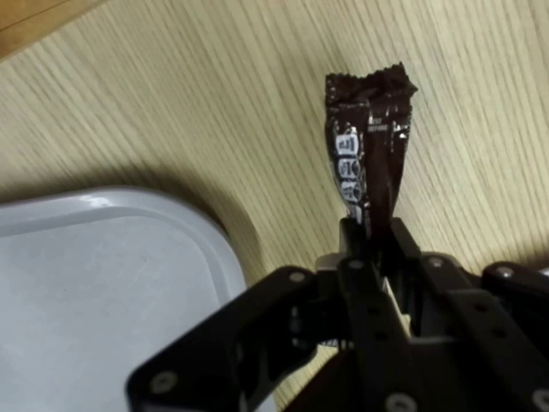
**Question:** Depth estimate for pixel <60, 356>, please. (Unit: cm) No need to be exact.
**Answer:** 25 cm.

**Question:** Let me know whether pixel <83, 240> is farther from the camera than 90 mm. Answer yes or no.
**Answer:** Yes.

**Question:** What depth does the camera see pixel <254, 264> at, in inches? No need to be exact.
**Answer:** 9 in.

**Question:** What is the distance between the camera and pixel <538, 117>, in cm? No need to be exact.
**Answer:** 20 cm.

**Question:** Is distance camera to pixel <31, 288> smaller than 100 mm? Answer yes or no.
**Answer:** No.

